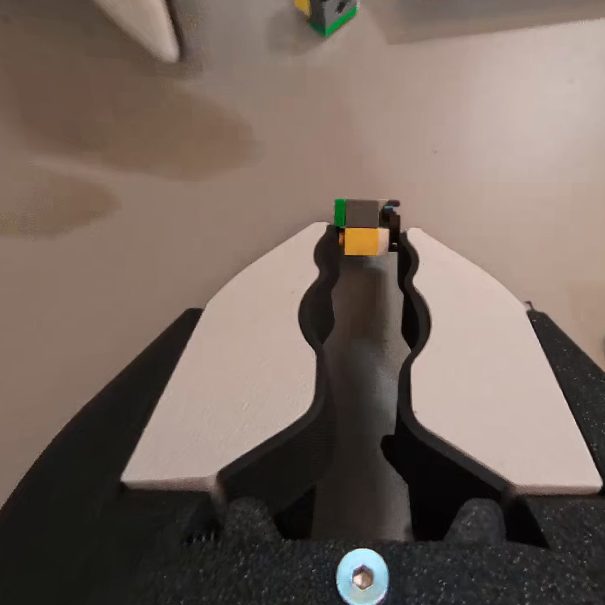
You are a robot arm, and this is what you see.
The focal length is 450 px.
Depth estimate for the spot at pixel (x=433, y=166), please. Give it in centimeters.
Estimated at 15.5cm.

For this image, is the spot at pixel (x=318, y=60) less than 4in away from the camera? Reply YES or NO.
NO

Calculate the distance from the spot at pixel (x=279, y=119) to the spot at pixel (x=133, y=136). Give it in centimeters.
Around 4.9cm.

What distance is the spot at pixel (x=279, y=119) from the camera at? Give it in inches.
It's 6.2in away.

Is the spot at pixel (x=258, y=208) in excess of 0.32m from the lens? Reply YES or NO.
NO

